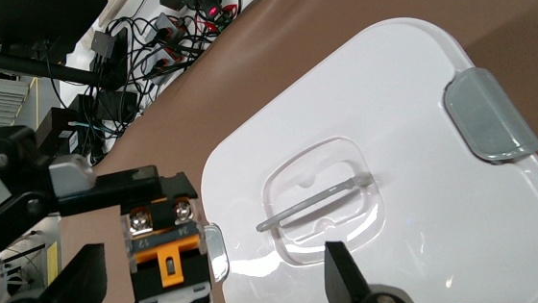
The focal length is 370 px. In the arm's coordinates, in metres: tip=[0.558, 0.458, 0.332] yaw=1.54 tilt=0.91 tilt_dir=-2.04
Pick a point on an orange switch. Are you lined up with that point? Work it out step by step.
Orange switch: at (162, 251)
Going straight down, the gripper lands at: (215, 249)
Offset right in the picture ~ 0.006 m, ignoring height (the point only appears left of the landing spot because of the viewpoint)
Offset up in the picture ~ 0.002 m
Picture right, in the arm's axes = (cos(yaw), sin(yaw)) = (cos(1.54), sin(1.54)) = (0.031, 1.000)
Picture up, in the arm's axes = (-sin(yaw), cos(yaw)) = (-1.000, 0.031)
Move = offset right * picture right + offset up * picture up = 0.006 * (0.031, 1.000) + 0.002 * (-1.000, 0.031) = (-0.002, 0.006) m
Target = tip + move = (0.558, 0.458) + (-0.002, 0.006) = (0.556, 0.464) m
Length of the move = sqrt((-0.002)**2 + 0.006**2) = 0.006 m
Lined up (within 0.02 m)? 0.006 < 0.02, so yes
